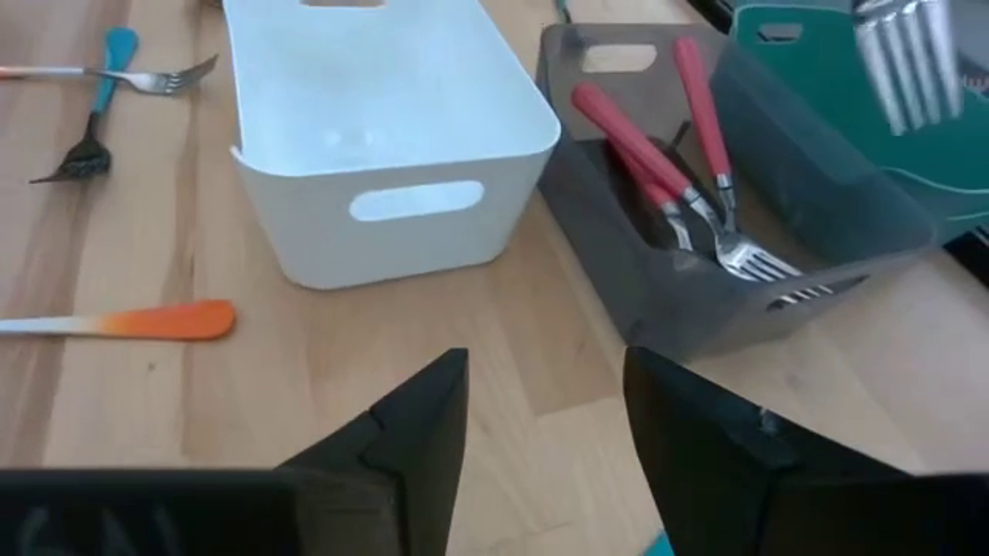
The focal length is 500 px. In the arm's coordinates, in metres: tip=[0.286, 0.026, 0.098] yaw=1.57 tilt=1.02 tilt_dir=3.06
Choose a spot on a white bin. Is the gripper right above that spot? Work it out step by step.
White bin: at (399, 124)
Where the gripper would land: (484, 499)
Gap right in the picture ≈ -0.062 m
Gap up in the picture ≈ 0.227 m
Picture right, in the arm's axes = (cos(yaw), sin(yaw)) = (cos(1.57), sin(1.57)) = (0.001, 1.000)
Picture up, in the arm's axes = (-sin(yaw), cos(yaw)) = (-1.000, 0.001)
Move = gap right × picture right + gap up × picture up = -0.062 × (0.001, 1.000) + 0.227 × (-1.000, 0.001) = (-0.227, -0.062) m
New position = tip + move = (0.286, 0.026) + (-0.227, -0.062) = (0.059, -0.036) m
Distance to move = √((-0.227)² + (-0.062)²) = 0.235 m
Lined up (within 0.02 m)? 0.235 ≥ 0.02, so no
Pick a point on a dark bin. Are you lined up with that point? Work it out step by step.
Dark bin: at (825, 215)
Where the gripper would land: (484, 499)
Gap right in the picture ≈ 0.208 m
Gap up in the picture ≈ 0.169 m
Picture right, in the arm's axes = (cos(yaw), sin(yaw)) = (cos(1.57), sin(1.57)) = (0.001, 1.000)
Picture up, in the arm's axes = (-sin(yaw), cos(yaw)) = (-1.000, 0.001)
Move = gap right × picture right + gap up × picture up = 0.208 × (0.001, 1.000) + 0.169 × (-1.000, 0.001) = (-0.169, 0.208) m
New position = tip + move = (0.286, 0.026) + (-0.169, 0.208) = (0.117, 0.234) m
Distance to move = √((-0.169)² + 0.208²) = 0.268 m
Lined up (within 0.02 m)? 0.268 ≥ 0.02, so no
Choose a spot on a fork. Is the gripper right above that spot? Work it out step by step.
Fork: at (166, 84)
Where the gripper would land: (484, 499)
Gap right in the picture ≈ -0.210 m
Gap up in the picture ≈ 0.236 m
Picture right, in the arm's axes = (cos(yaw), sin(yaw)) = (cos(1.57), sin(1.57)) = (0.001, 1.000)
Picture up, in the arm's axes = (-sin(yaw), cos(yaw)) = (-1.000, 0.001)
Move = gap right × picture right + gap up × picture up = -0.210 × (0.001, 1.000) + 0.236 × (-1.000, 0.001) = (-0.236, -0.210) m
New position = tip + move = (0.286, 0.026) + (-0.236, -0.210) = (0.050, -0.184) m
Distance to move = √((-0.236)² + (-0.210)²) = 0.316 m
Lined up (within 0.02 m)? 0.316 ≥ 0.02, so no
